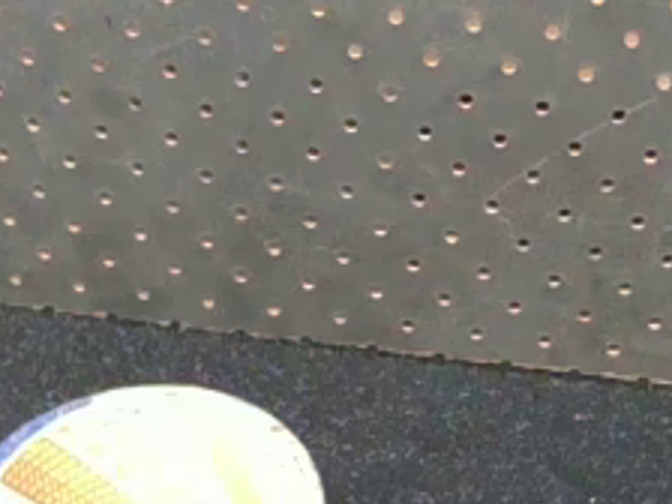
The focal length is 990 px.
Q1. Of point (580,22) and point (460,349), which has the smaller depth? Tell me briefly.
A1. That's point (580,22).

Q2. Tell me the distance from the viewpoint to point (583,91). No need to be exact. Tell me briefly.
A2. I'd say 32 cm.

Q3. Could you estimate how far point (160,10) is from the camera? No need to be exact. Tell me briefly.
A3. Roughly 34 cm from the viewpoint.

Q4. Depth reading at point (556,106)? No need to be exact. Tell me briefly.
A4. Looks like 33 cm.

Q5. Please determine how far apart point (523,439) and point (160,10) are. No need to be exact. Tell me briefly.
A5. Approximately 19 cm.

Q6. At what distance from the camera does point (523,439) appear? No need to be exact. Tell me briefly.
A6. Somewhere near 34 cm.

